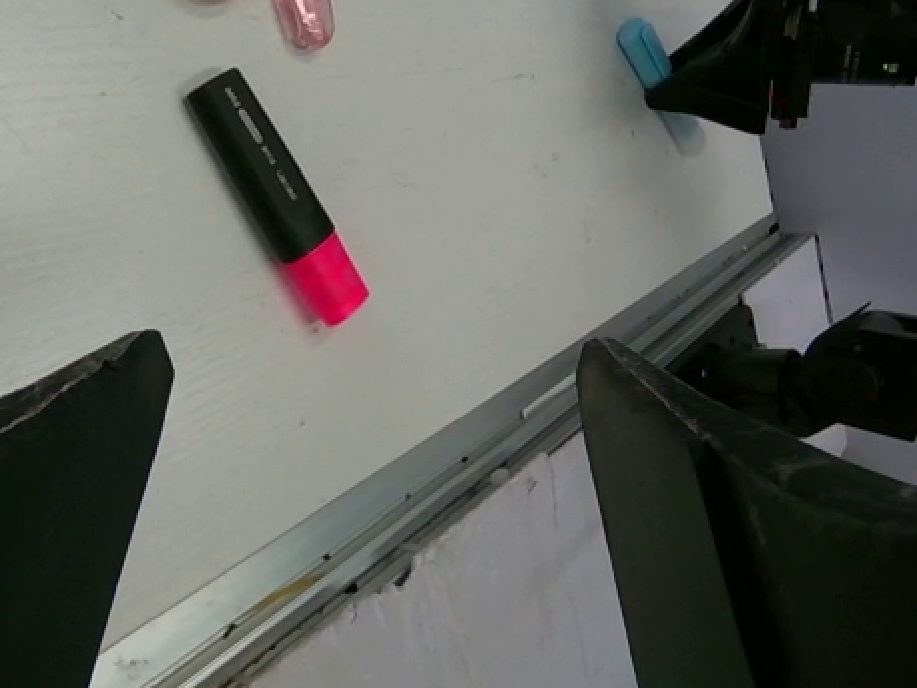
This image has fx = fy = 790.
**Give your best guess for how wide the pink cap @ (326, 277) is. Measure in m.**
0.024 metres.

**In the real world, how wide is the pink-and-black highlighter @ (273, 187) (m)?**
0.024 metres.

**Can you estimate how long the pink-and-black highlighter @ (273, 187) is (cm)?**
10.4 centimetres.

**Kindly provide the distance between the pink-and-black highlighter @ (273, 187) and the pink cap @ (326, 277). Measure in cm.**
4.1 centimetres.

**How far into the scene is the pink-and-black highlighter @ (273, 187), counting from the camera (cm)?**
29.5 centimetres.

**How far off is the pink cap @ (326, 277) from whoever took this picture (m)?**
0.309 metres.

